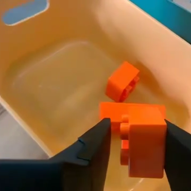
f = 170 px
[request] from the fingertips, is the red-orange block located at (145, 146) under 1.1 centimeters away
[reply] no
